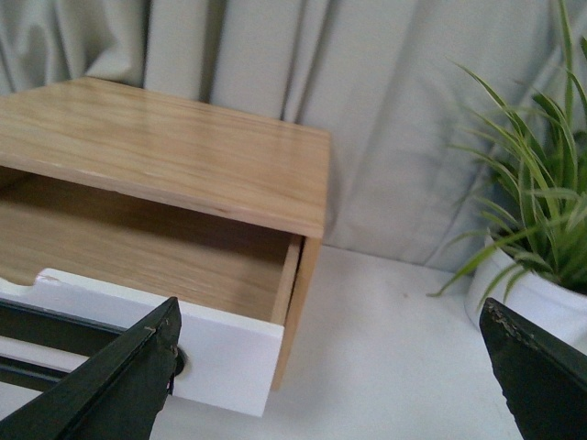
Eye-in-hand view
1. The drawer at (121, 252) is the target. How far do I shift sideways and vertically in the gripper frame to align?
16.9 centimetres left, 12.2 centimetres down.
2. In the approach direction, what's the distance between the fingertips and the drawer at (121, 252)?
20.3 centimetres.
